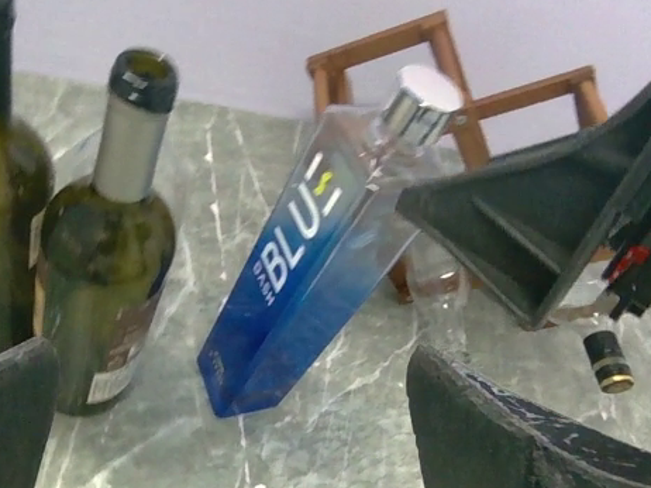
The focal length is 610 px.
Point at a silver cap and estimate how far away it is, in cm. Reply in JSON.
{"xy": [426, 102], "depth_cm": 27.2}
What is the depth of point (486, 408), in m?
0.103
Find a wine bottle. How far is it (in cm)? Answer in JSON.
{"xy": [106, 255], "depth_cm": 31.1}
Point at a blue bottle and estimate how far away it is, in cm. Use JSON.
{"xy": [334, 239], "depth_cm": 32.1}
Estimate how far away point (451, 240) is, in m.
0.248
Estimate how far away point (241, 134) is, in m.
0.705
